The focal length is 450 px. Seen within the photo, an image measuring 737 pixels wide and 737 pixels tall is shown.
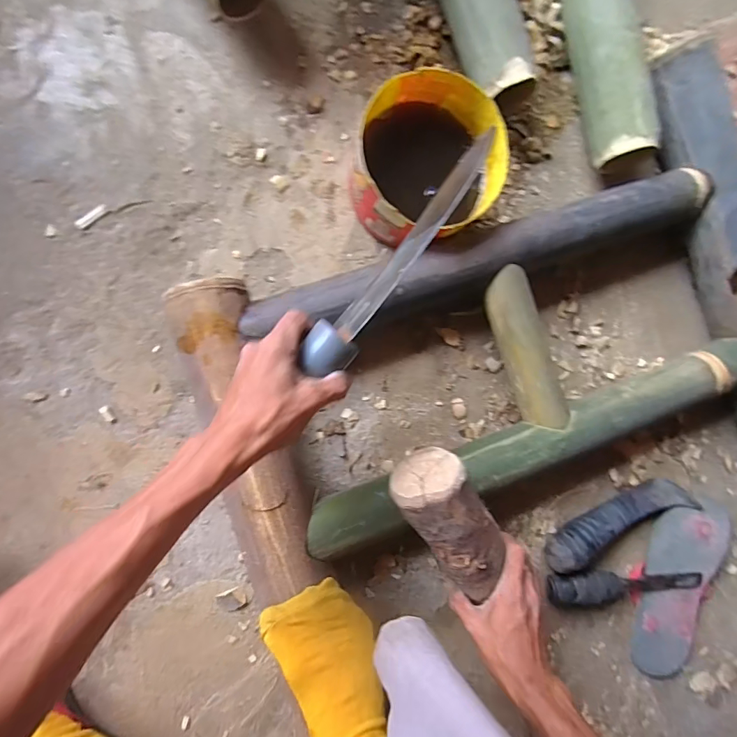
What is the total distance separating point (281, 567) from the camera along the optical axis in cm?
43.0

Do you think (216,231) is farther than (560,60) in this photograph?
No

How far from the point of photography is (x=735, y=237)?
528 mm

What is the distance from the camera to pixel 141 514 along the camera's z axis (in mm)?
257

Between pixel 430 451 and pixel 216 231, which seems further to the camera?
pixel 216 231

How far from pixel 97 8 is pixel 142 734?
753 mm

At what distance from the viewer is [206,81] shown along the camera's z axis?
484mm

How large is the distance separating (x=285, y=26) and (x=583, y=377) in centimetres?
53.7

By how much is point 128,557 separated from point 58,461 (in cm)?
29.4

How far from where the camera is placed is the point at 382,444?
52.5 centimetres

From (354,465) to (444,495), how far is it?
0.17 m

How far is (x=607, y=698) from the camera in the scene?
0.57 meters

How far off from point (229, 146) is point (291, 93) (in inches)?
3.67

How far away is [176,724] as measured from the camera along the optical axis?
18.92 inches

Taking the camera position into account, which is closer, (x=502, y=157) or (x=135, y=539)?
(x=135, y=539)

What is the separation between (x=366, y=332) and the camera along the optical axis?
0.49 m

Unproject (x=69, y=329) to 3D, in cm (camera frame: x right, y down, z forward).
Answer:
(-31.1, -4.0, 46.9)

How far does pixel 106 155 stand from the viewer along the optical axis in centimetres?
46.7

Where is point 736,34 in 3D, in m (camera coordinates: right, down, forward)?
(0.491, -0.446, 0.602)

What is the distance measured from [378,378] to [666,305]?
40.6 cm

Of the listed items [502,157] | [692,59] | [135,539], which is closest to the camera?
[135,539]

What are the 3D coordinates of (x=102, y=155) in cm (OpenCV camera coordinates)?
(-27.4, -22.0, 46.6)

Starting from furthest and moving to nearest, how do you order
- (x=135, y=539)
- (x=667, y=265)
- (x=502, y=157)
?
(x=667, y=265), (x=502, y=157), (x=135, y=539)
